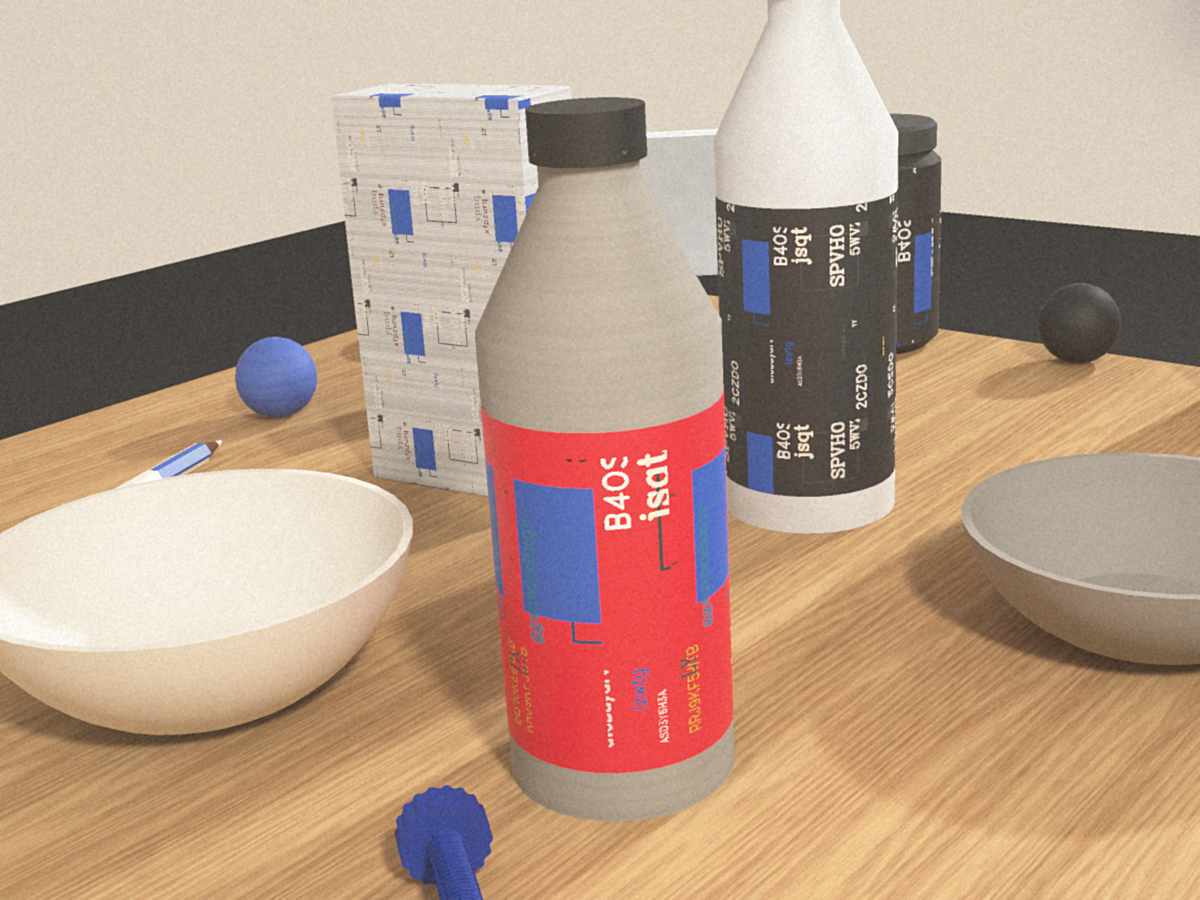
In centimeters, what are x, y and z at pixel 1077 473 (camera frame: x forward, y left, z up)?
(54.9, -16.9, -0.8)

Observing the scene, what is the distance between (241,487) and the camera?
553mm

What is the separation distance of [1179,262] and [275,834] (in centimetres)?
477.6

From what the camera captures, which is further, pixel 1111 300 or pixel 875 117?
pixel 1111 300

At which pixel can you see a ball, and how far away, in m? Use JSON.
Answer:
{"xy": [1079, 323], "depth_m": 0.755}

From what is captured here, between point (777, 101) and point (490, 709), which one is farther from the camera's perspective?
point (777, 101)

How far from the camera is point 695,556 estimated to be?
401mm

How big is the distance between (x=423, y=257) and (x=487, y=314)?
0.238 meters

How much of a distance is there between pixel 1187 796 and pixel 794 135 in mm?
259

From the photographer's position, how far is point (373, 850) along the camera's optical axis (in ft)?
1.351

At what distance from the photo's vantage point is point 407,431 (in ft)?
2.167

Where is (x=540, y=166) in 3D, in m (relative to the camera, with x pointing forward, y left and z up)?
(0.381, 0.015, 0.070)

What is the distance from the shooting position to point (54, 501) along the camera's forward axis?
0.675 metres

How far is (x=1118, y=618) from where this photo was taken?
451 mm

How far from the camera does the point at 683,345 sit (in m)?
0.381

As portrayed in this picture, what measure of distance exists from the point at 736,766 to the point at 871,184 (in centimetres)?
22.6

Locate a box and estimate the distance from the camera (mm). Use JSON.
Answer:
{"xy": [430, 259], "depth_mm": 625}

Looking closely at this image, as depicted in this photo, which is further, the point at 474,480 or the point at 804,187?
the point at 474,480

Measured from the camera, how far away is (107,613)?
52.8 centimetres
